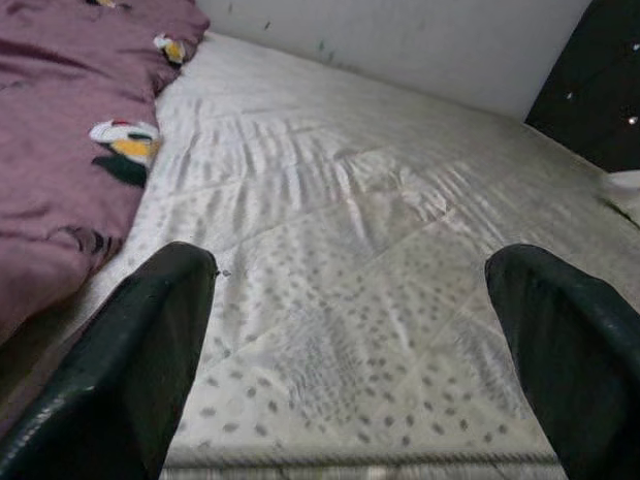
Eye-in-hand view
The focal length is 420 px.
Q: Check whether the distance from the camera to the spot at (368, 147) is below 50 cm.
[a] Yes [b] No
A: b
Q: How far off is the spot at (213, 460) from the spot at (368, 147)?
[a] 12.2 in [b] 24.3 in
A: b
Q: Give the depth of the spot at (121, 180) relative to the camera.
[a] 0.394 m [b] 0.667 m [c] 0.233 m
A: a
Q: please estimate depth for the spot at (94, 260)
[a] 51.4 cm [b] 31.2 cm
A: b
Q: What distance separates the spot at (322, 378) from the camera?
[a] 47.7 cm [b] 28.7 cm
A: b
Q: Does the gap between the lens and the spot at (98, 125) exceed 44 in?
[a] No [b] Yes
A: a
